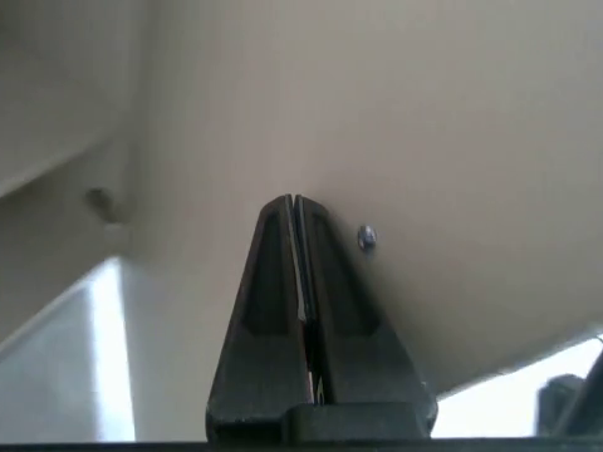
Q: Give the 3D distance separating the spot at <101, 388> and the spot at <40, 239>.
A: Roughly 26.7 centimetres.
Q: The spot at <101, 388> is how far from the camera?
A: Roughly 65.1 centimetres.
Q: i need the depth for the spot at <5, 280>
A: Roughly 55.8 centimetres.
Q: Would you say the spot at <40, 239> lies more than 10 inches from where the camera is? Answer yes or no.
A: Yes.
